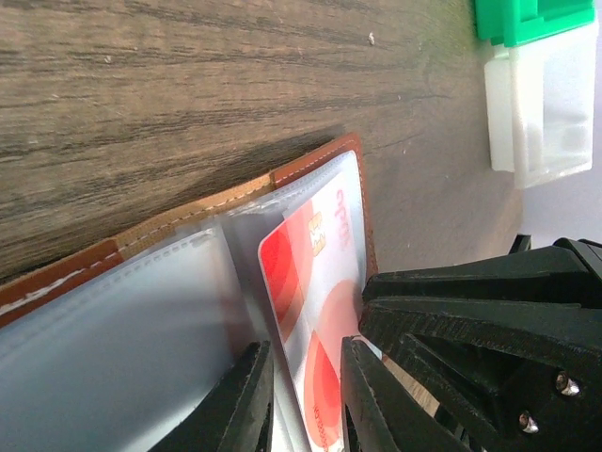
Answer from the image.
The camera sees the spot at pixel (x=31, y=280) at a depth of 6.2 cm.
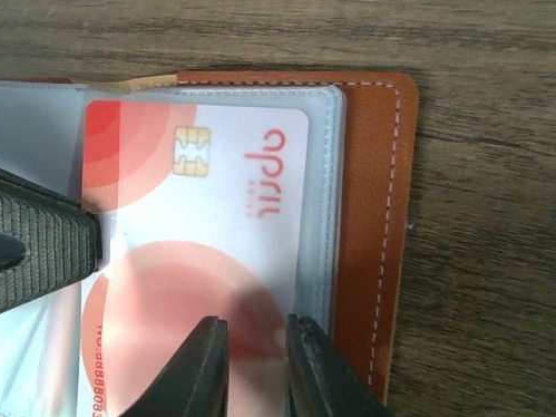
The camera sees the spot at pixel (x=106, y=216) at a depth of 10.5 cm.
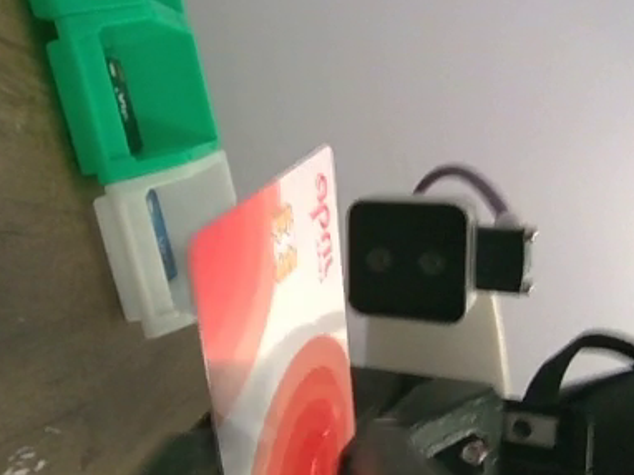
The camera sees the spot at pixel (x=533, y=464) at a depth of 20.9 cm.
